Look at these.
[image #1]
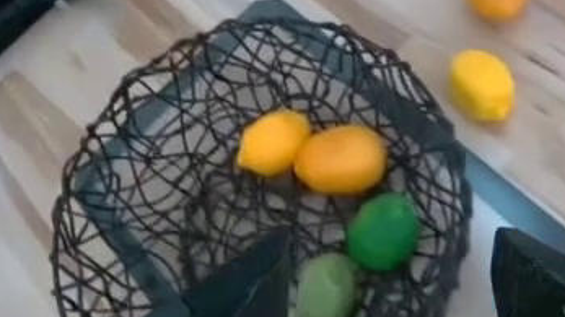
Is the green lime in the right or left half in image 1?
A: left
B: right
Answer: B
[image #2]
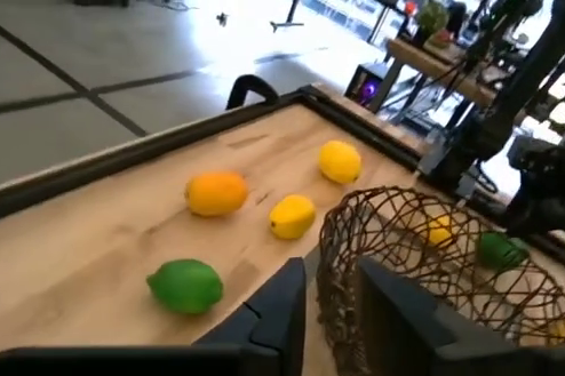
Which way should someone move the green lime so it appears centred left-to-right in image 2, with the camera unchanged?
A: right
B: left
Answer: A
